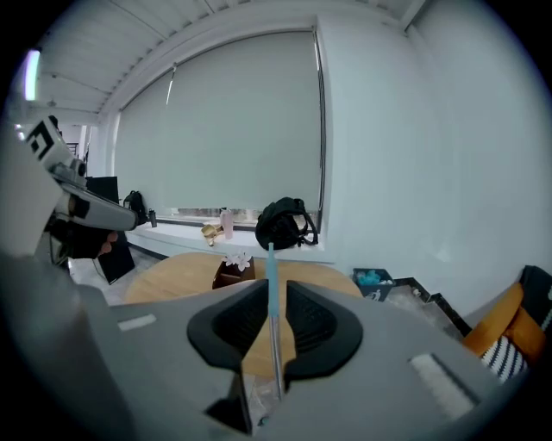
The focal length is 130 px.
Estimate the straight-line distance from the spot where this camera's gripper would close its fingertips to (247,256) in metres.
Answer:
0.38

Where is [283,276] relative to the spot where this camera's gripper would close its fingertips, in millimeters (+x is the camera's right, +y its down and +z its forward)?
(29, 200, 438)

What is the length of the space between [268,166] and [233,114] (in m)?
0.58

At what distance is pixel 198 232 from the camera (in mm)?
1197

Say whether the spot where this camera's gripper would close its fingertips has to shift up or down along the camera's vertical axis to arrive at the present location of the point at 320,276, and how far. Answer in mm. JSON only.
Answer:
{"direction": "down", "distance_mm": 205}

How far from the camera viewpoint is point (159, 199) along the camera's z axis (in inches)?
49.61

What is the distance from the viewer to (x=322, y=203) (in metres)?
1.04

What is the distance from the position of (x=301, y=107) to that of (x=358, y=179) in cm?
73.6

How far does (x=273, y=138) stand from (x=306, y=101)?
1.386 ft

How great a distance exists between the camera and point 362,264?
2.804ft

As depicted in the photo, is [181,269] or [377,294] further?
[377,294]

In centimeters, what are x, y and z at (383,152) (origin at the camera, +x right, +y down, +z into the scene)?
(68.1, -43.3, 65.3)

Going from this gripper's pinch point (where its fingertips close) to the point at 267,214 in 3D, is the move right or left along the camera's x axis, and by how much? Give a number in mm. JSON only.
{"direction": "left", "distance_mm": 59}

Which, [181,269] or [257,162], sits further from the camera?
[257,162]

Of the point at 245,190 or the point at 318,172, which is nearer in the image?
the point at 318,172

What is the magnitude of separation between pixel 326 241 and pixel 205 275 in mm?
757

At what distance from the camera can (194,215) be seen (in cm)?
149.5

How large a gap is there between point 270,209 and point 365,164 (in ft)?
2.23

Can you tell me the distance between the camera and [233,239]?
1076 millimetres

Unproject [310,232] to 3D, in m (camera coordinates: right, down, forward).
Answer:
(0.288, 0.119, 1.124)

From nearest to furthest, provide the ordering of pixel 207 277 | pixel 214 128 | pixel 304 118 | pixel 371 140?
pixel 207 277 → pixel 371 140 → pixel 304 118 → pixel 214 128

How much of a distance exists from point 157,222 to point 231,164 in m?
1.42

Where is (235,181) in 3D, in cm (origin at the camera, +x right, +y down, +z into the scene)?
(-37.6, -32.6, 108.0)

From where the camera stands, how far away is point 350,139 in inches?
26.61

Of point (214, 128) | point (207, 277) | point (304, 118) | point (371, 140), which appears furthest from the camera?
point (214, 128)

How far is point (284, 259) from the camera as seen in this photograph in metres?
0.94

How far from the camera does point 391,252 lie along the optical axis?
0.80 metres
